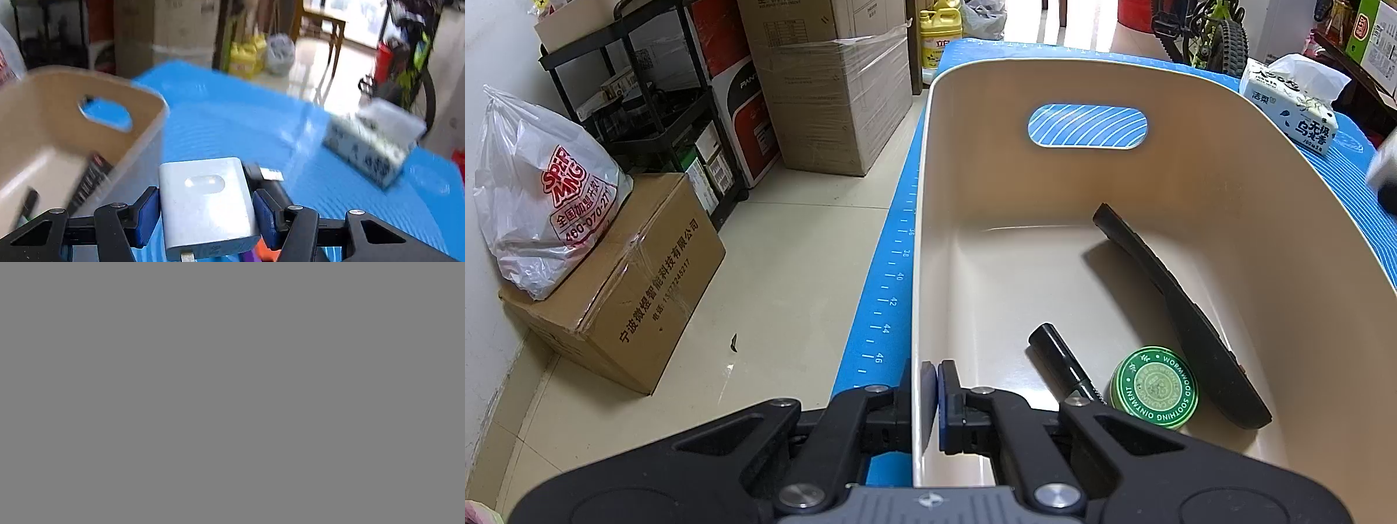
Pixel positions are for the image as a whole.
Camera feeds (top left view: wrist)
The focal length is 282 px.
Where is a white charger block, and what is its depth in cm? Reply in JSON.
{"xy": [205, 201], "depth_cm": 12.1}
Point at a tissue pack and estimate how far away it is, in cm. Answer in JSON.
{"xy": [375, 144], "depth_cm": 36.0}
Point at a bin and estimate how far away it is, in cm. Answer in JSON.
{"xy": [32, 136], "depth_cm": 32.7}
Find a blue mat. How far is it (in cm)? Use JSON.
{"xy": [247, 113], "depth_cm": 49.8}
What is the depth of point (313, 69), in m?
2.026
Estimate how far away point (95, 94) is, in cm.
31.4
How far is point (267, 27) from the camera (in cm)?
193.9
